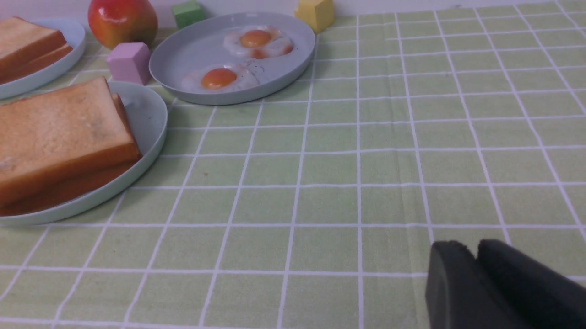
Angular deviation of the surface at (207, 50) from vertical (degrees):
88°
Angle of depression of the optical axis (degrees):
42°
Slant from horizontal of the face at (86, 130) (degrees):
5°
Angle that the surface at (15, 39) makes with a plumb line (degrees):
89°
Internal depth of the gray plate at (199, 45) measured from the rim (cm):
1.7 cm
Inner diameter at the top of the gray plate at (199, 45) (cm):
17.7 cm
